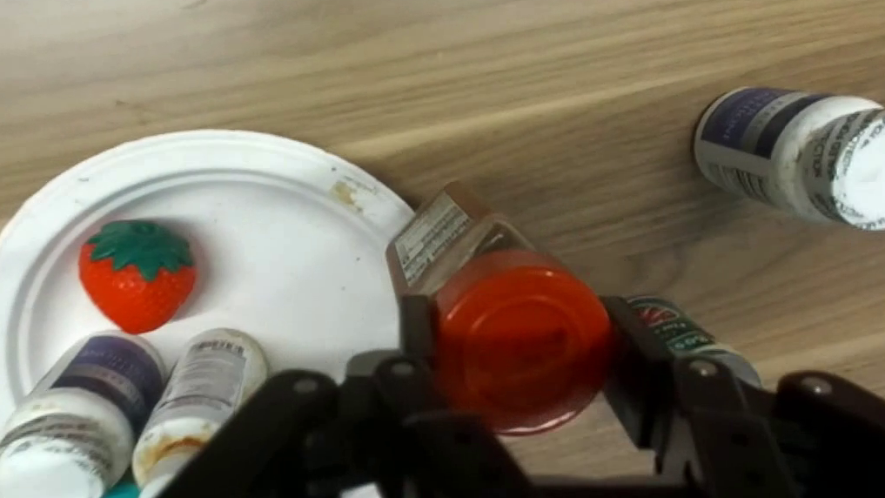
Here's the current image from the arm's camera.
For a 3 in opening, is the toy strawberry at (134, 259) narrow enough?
yes
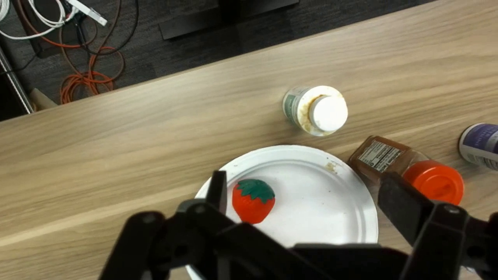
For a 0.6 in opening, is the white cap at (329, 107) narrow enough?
no
